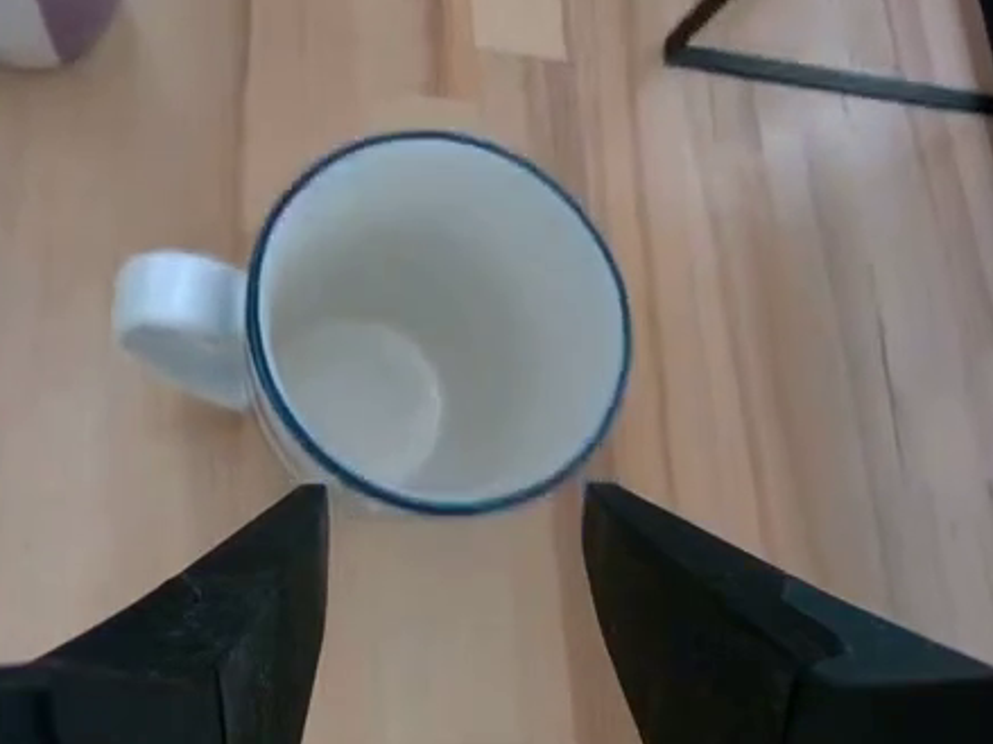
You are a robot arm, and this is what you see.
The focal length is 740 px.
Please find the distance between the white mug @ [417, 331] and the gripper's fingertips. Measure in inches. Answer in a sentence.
From the end effector fingertips to the white mug @ [417, 331] it is 6.0 inches.
